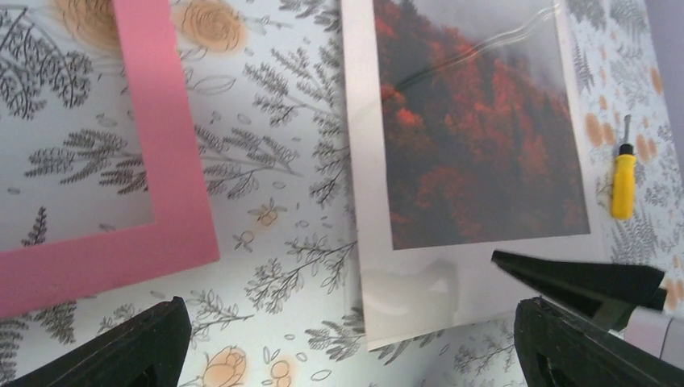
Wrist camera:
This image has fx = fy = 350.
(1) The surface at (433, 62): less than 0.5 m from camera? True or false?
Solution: true
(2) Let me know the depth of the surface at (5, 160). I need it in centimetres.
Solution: 12.2 cm
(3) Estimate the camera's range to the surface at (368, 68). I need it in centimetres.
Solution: 21.7 cm
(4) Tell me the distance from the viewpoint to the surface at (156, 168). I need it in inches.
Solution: 5.2 in
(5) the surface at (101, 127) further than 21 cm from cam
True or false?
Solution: false
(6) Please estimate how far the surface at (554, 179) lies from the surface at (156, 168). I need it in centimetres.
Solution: 32.6 cm
